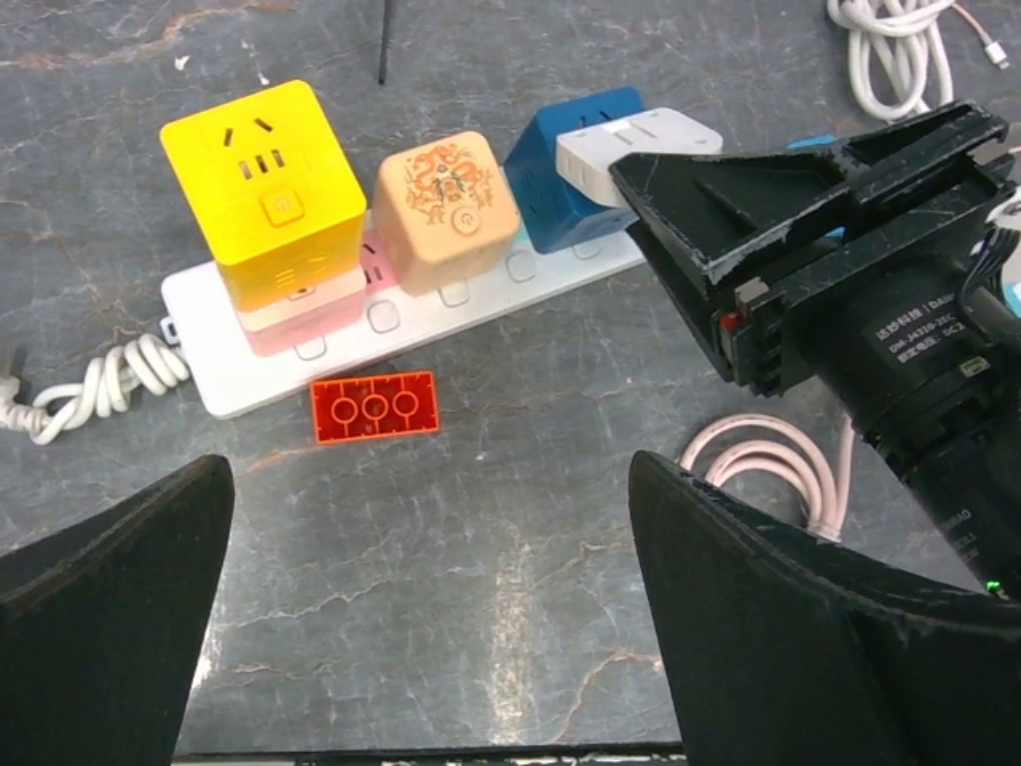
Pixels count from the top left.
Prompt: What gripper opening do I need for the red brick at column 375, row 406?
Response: About 32 millimeters.

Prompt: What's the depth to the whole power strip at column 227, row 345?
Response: About 353 millimeters.

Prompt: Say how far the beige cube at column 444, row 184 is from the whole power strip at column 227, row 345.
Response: About 137 millimeters.

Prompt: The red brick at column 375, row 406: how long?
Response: About 66 millimeters.

